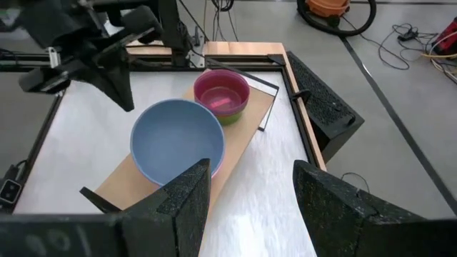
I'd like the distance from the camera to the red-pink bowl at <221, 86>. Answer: 54.9 centimeters
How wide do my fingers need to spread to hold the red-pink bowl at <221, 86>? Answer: 12.0 centimeters
